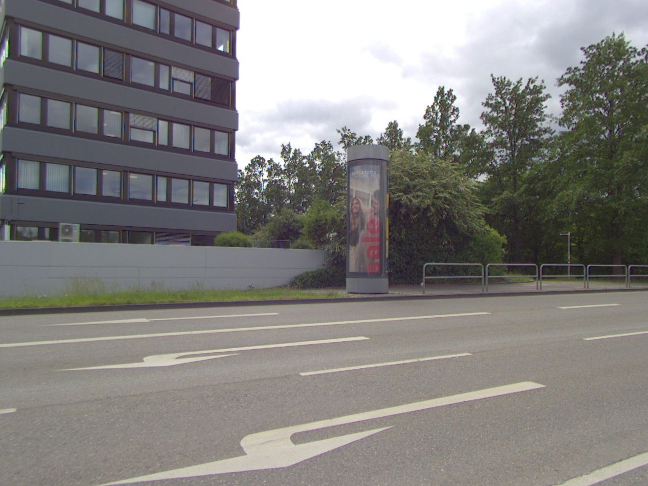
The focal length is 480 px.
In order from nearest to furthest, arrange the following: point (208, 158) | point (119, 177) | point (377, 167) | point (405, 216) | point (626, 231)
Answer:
point (377, 167)
point (405, 216)
point (119, 177)
point (208, 158)
point (626, 231)

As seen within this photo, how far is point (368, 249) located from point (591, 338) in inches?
328

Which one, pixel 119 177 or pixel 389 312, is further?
pixel 119 177

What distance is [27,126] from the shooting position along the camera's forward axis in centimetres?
2456

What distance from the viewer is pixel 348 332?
8352 mm

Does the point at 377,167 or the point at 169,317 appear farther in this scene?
the point at 377,167

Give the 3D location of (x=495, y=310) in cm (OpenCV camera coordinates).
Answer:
(409, 156, 1181)

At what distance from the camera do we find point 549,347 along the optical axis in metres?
7.66

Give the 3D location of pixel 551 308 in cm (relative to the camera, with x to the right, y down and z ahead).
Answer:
(576, 161, 1257)

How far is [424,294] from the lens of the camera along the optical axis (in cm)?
1543

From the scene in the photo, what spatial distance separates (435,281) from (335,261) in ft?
14.1

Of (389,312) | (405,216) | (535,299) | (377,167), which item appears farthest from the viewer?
(405,216)

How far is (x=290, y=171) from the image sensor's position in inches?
2883

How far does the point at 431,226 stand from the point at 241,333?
16.4m

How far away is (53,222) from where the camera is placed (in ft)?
83.1

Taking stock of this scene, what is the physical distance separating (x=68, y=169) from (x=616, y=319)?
85.3ft

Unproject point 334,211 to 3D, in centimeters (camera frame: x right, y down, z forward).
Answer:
(41, -132, 2094)

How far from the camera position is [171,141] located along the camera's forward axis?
35399mm

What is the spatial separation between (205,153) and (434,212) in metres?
16.0

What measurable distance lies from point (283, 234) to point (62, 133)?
1337cm

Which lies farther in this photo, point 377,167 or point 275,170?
point 275,170

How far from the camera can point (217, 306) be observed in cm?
1116

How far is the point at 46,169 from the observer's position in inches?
1004
